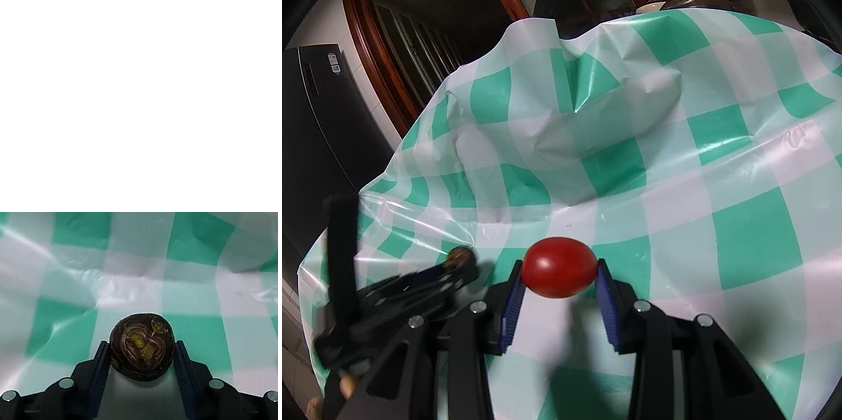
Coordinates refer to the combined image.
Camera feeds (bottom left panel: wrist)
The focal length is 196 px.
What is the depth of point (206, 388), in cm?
7.4
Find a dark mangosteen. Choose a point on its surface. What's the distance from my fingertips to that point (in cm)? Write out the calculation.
Where the fingertips would meet: pixel (141, 348), depth ≈ 13.1 cm
Dark mangosteen: pixel (141, 346), depth ≈ 10.5 cm
Ahead = object depth - fingertip depth = 10.5 - 13.1 = -2.6 cm
Right of the fingertips ≈ 0.0 cm
Down from the fingertips ≈ -0.8 cm
Total distance = √(ahead² + right² + down²) = √((-2.6)² + 0.0² + (-0.8)²) = 2.7 cm
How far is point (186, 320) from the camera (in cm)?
16.8
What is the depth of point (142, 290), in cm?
18.5
